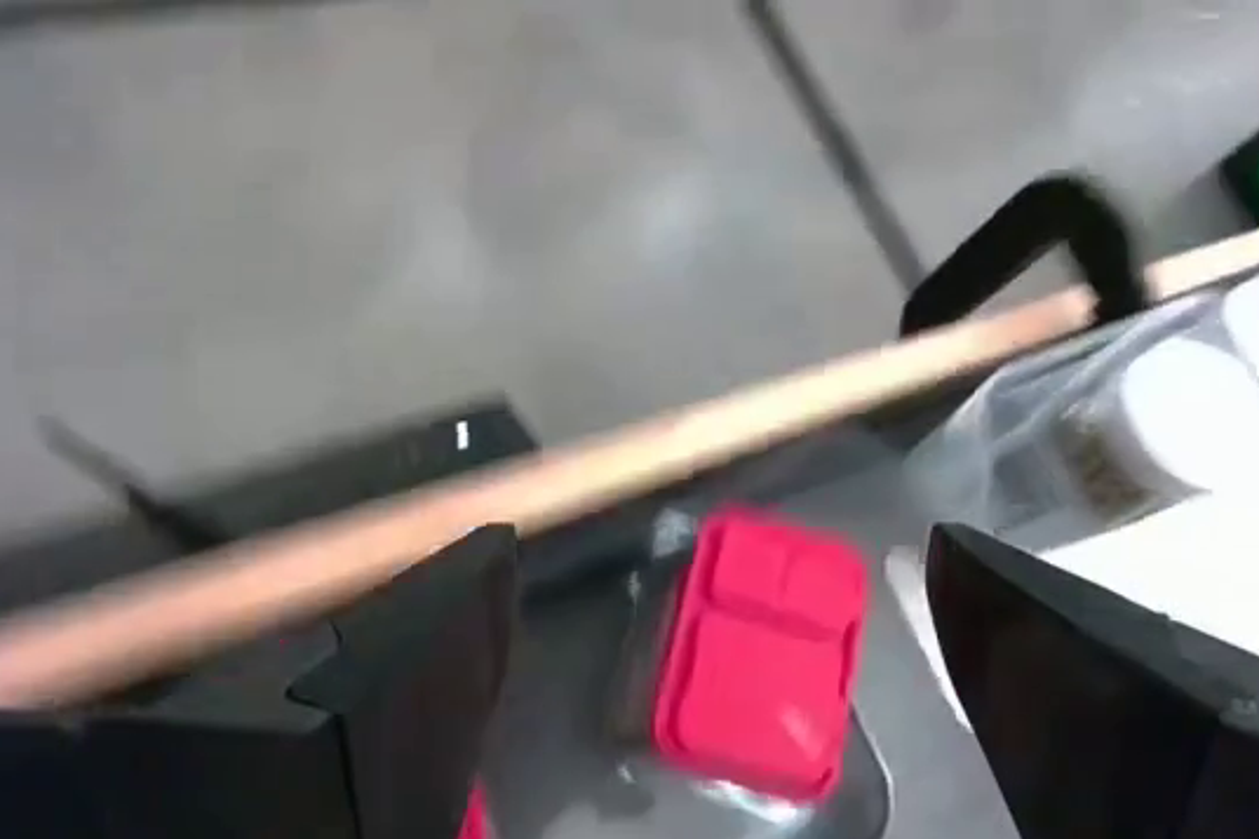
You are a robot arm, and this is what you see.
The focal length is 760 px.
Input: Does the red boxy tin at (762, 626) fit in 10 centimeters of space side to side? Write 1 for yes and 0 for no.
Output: 1
